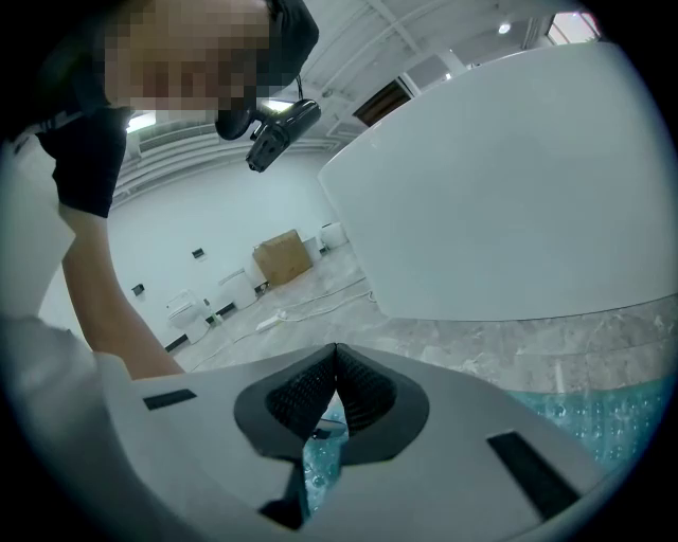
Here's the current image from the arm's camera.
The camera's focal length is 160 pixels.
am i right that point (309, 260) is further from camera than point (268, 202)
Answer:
nope
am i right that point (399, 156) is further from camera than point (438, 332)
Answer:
nope
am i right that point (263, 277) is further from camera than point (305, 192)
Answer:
nope
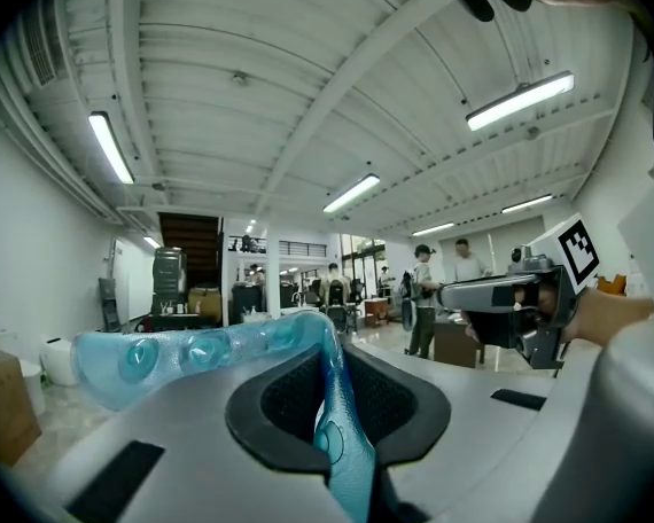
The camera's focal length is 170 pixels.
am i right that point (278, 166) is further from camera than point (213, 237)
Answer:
nope
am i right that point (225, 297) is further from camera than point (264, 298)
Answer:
nope
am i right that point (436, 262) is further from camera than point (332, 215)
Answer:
yep
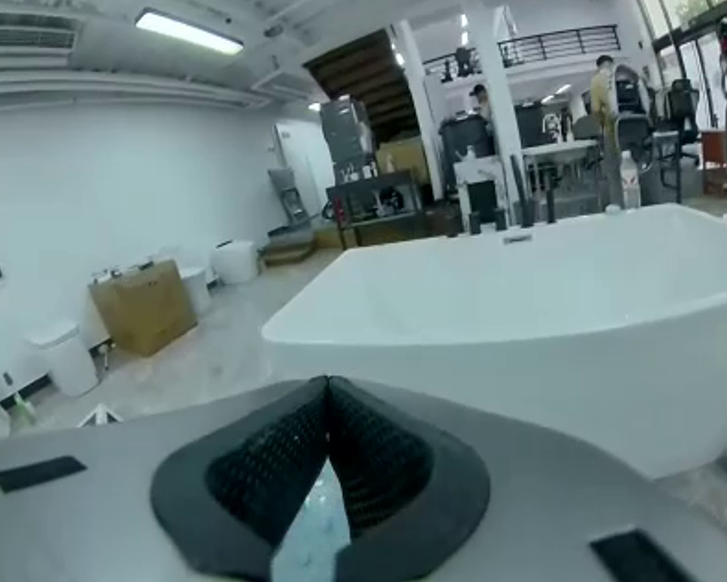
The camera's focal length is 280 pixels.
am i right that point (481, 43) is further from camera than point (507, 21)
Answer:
nope
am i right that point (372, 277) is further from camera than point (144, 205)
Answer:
nope
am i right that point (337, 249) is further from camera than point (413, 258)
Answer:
yep
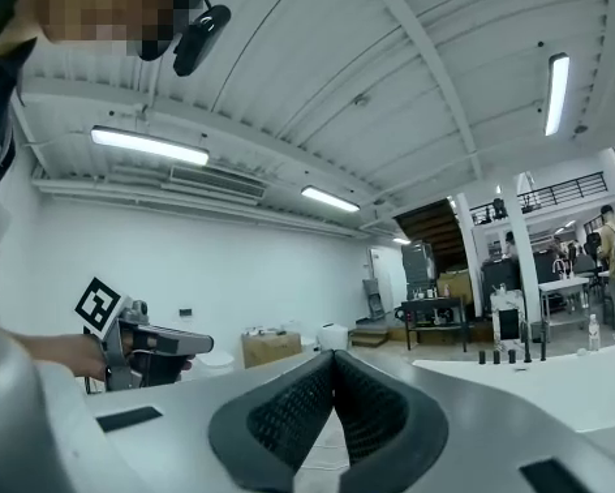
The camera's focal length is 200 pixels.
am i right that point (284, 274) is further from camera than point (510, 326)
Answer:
yep
